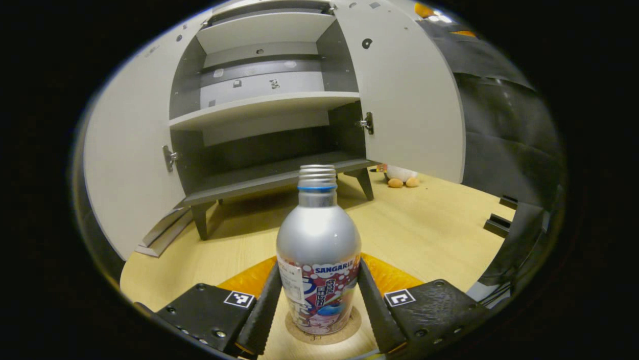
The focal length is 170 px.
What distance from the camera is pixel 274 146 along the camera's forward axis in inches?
21.32

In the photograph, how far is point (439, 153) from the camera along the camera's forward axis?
0.196 m

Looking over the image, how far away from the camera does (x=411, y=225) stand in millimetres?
288

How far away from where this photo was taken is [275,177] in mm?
335

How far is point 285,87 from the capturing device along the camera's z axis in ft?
1.728

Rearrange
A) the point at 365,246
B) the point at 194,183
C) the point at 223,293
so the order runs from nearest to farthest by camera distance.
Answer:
the point at 223,293 → the point at 365,246 → the point at 194,183

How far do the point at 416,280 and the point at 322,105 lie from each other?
1.524 feet

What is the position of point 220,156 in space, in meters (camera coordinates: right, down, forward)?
(-0.338, -0.092, 0.481)

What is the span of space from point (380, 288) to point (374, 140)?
32.6 cm

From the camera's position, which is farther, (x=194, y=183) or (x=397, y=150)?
(x=194, y=183)

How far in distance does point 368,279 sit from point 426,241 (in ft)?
0.723

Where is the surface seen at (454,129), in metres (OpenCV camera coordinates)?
(0.187, -0.082, 0.159)

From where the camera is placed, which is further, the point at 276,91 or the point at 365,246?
the point at 276,91

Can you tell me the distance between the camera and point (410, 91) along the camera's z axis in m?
0.207

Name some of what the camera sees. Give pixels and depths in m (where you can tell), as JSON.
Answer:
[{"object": "bottle", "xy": [318, 253], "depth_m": 0.087}, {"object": "cabinet", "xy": [266, 99], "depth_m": 0.277}, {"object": "round coaster", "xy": [326, 339]}]

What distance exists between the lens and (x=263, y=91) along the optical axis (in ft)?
1.661

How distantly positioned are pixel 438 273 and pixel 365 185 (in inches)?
11.74

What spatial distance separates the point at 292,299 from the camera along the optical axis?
94 mm
